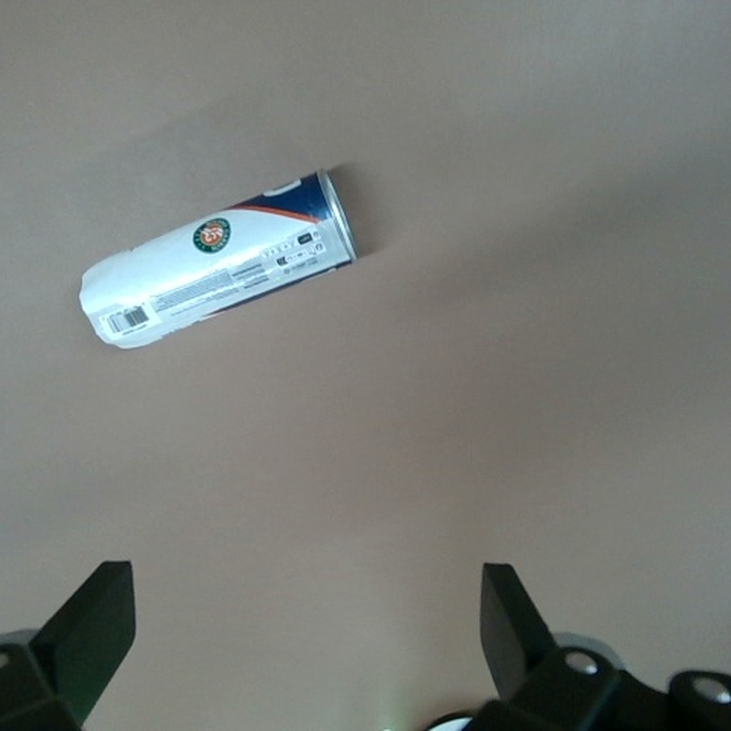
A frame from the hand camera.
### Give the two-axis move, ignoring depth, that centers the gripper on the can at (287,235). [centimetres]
3.1cm left, then 13.7cm up

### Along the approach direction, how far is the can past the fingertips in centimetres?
about 27.4cm

